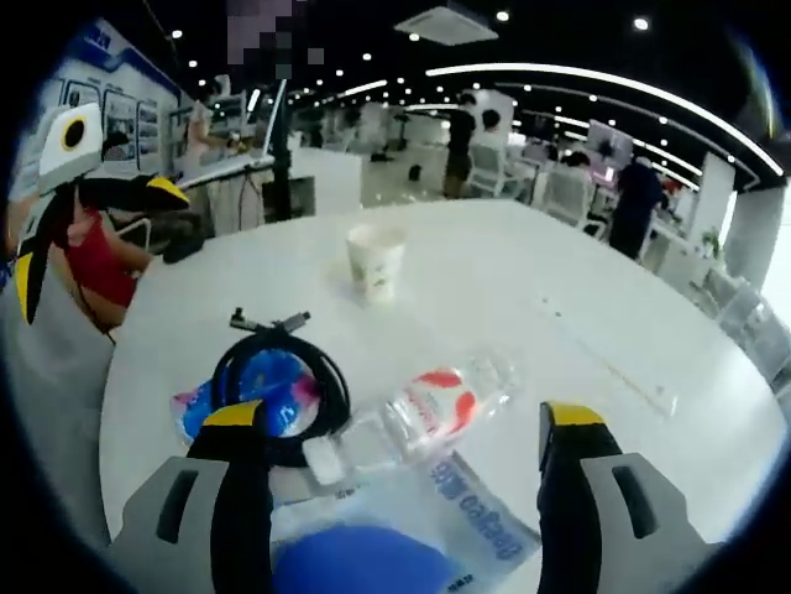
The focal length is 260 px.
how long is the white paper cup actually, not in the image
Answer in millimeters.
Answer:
approx. 95 mm
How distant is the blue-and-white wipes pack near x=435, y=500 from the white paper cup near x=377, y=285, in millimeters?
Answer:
approx. 227 mm
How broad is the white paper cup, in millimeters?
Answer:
approx. 57 mm
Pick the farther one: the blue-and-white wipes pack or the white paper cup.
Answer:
the white paper cup
